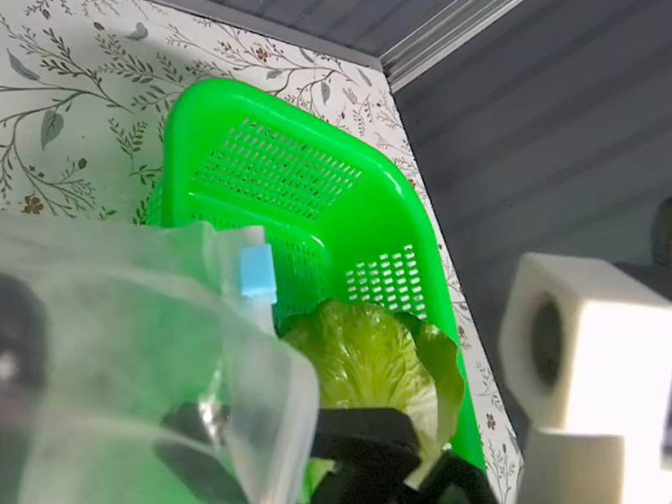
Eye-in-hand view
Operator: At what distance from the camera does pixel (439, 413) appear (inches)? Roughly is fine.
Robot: Approximately 17 inches
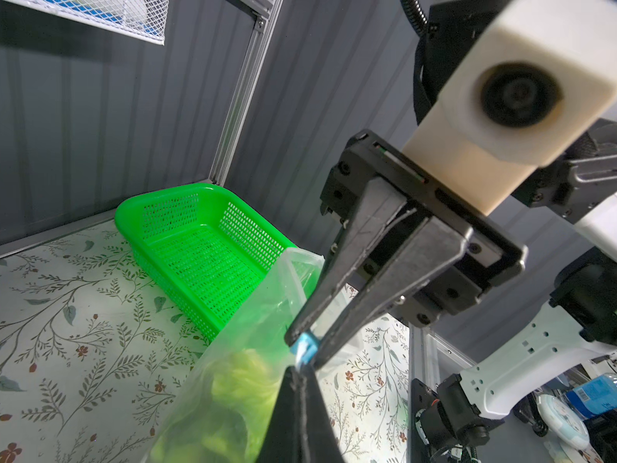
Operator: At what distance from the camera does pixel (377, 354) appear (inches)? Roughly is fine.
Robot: Approximately 24 inches
